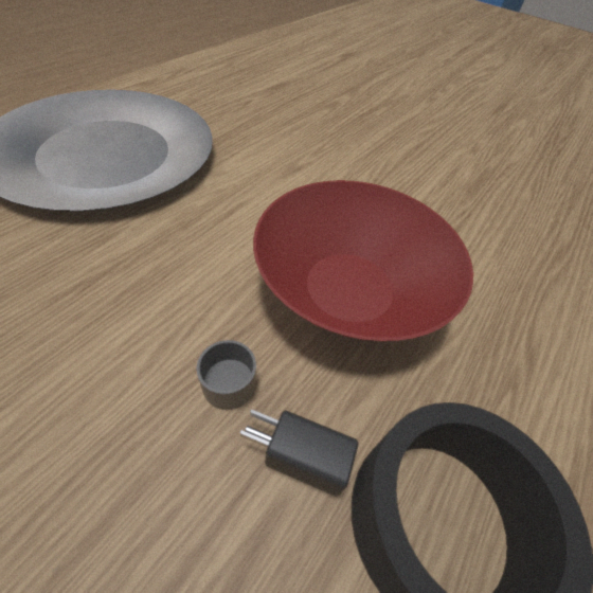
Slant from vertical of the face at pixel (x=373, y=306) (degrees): 90
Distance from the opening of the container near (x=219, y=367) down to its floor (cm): 2.3
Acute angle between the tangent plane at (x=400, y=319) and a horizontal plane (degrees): 44
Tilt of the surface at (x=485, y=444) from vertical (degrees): 0
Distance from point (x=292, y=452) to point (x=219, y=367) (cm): 8.0
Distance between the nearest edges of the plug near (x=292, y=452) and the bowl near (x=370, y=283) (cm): 5.1
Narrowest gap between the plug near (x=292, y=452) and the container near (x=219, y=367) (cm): 1.2
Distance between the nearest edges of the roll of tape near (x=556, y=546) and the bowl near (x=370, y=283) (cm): 3.8
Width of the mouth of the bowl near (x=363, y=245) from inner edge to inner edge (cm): 15.2
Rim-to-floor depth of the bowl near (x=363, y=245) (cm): 4.5
